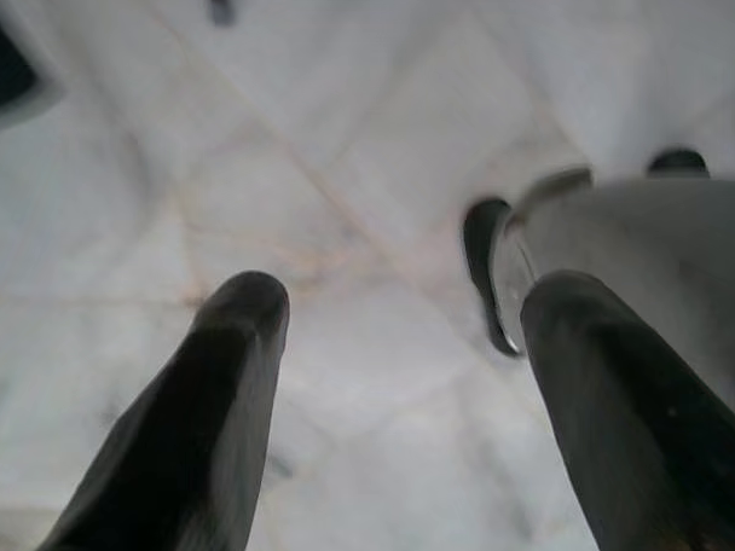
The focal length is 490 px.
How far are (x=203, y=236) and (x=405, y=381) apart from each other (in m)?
0.300

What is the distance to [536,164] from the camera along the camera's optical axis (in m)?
0.543

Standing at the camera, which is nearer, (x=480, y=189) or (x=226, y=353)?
(x=226, y=353)

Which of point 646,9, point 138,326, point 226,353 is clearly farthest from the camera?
point 138,326

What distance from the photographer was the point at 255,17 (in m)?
0.528

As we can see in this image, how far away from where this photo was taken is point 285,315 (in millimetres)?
104

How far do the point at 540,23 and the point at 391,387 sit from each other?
1.466 feet

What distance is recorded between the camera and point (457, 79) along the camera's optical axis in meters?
0.527

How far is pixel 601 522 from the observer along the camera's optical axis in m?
0.072

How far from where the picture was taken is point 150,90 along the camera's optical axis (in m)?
0.548

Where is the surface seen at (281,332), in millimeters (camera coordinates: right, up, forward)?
(-17, -12, 98)

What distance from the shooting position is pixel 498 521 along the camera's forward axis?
2.034ft

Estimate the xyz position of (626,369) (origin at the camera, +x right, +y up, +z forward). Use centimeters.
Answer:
(3.7, -1.3, 6.8)

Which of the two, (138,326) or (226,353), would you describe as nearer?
(226,353)

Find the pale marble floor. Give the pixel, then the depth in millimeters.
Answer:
[347,169], 550 millimeters

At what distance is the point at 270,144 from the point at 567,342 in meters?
0.517

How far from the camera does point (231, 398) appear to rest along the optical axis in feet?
0.208

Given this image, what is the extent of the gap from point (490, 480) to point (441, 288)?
0.259 meters
